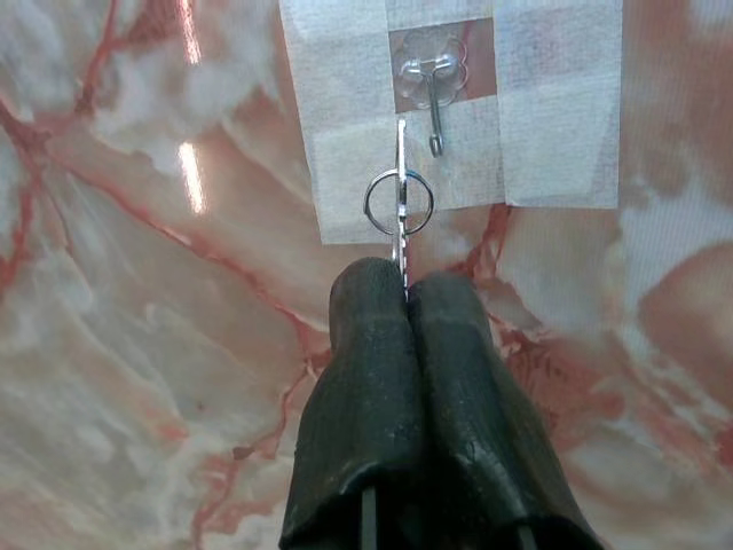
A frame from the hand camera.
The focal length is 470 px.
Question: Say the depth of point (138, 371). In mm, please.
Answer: 237 mm

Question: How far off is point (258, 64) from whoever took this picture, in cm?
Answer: 15.4 cm

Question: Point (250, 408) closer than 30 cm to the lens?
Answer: Yes

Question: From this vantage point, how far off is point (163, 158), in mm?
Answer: 179 mm

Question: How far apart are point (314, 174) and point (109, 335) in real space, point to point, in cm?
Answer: 14.2 cm

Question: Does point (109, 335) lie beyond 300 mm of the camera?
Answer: No

